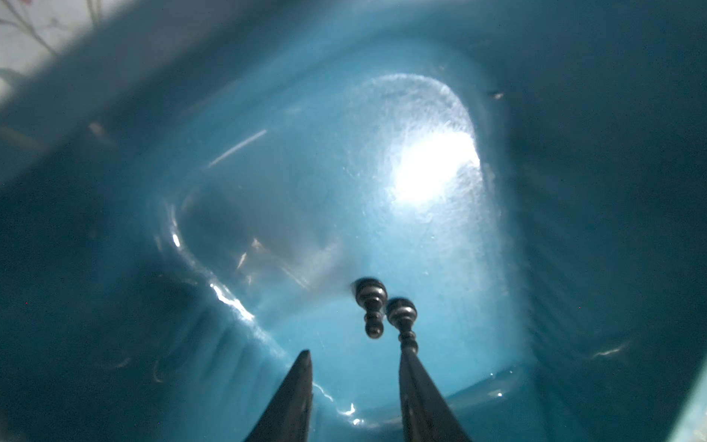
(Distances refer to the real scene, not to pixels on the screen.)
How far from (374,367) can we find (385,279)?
0.072 m

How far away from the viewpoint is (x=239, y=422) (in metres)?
0.121

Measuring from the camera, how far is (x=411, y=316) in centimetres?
12.9

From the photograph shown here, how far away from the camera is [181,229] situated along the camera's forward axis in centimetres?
10.5

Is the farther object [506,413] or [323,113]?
[506,413]

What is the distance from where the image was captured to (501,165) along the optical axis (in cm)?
9.4

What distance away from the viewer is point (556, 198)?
8.1 centimetres

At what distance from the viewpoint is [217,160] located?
0.092 meters

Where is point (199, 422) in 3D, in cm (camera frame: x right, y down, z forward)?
(-6.5, 7.9, 10.5)

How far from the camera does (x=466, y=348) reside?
15.5cm

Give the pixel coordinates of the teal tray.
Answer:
(578, 152)

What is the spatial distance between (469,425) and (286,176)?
200mm

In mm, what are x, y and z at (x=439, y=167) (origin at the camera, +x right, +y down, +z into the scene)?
(33, -19, 96)

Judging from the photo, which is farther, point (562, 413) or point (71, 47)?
point (562, 413)

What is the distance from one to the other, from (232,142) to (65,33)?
0.167 feet

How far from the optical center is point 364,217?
0.106 metres

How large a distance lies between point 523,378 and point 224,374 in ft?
0.610

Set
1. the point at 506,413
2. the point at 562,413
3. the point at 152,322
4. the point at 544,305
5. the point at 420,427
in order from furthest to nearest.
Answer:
the point at 506,413, the point at 562,413, the point at 544,305, the point at 152,322, the point at 420,427
